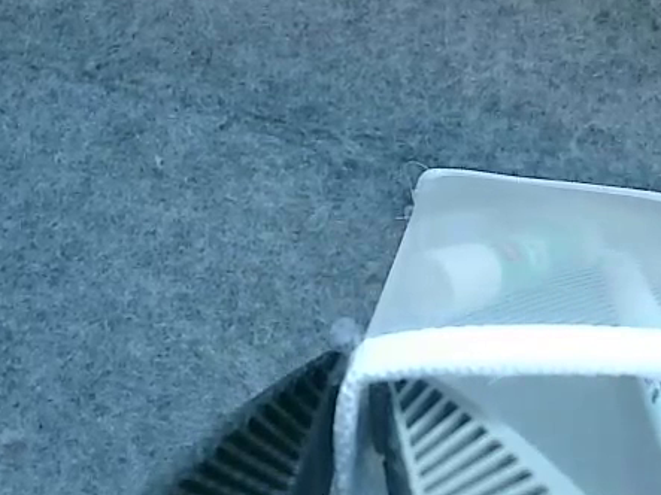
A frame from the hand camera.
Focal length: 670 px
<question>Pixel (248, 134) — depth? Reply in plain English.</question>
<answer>From the viewpoint of this photo, pixel (248, 134) is 29.5 cm away.</answer>
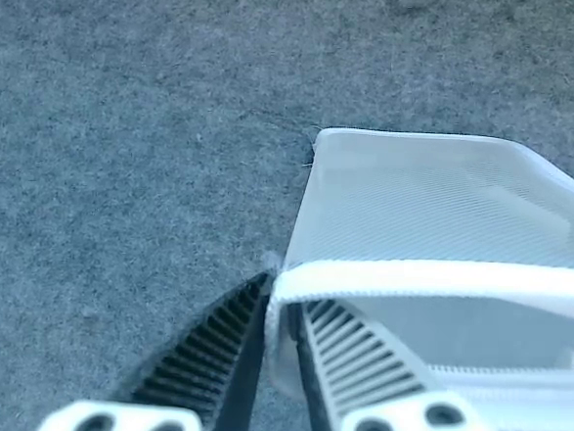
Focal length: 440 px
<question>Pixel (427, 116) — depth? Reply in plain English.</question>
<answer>From the viewpoint of this photo, pixel (427, 116) is 29.3 cm away.</answer>
